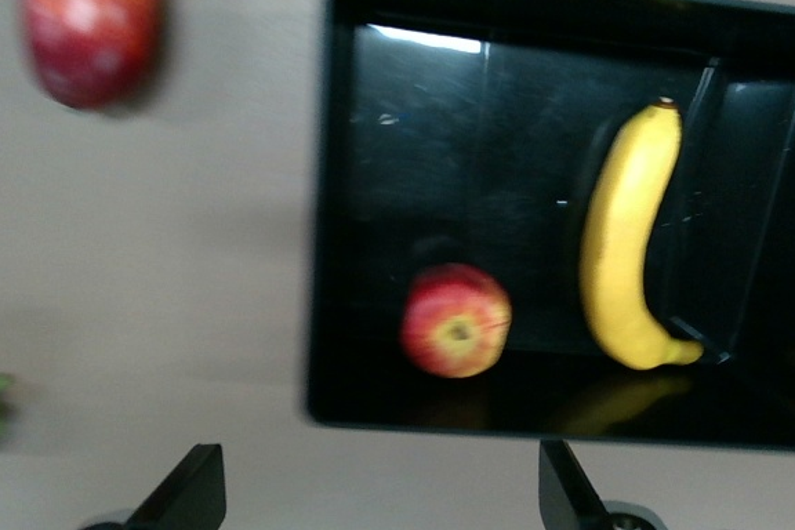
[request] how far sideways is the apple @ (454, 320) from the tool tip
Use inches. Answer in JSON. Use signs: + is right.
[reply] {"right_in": 1.3}
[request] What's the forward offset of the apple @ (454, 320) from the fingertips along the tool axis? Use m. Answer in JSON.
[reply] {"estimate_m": 0.162}
